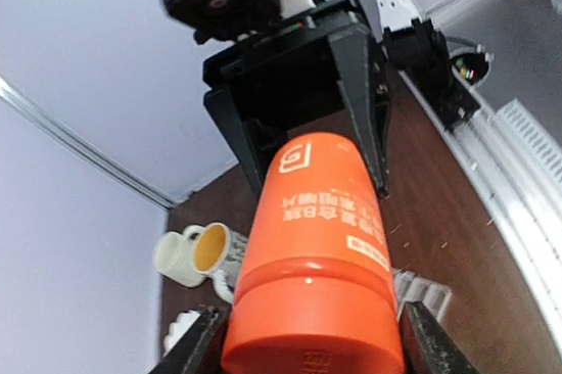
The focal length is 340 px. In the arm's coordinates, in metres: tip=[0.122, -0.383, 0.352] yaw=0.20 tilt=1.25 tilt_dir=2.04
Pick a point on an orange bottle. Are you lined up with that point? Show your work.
Orange bottle: pixel (314, 317)
Going straight down, the gripper lands at: (312, 324)
Error right in the image ≈ 0.016 m
Error up in the image ≈ -0.004 m
Image right, in the arm's axes = (cos(yaw), sin(yaw)) = (cos(0.20), sin(0.20)) = (0.980, 0.199)
Image up, in the arm's axes = (-sin(yaw), cos(yaw)) = (-0.199, 0.980)
Move = error right * image right + error up * image up = 0.016 * (0.980, 0.199) + (-0.004) * (-0.199, 0.980) = (0.016, -0.001) m
New position = tip + move = (0.122, -0.383) + (0.016, -0.001) = (0.138, -0.384) m
Length of the move = sqrt(0.016^2 + (-0.001)^2) = 0.016 m
Lined up (within 0.02 m)? 0.016 < 0.02, so yes
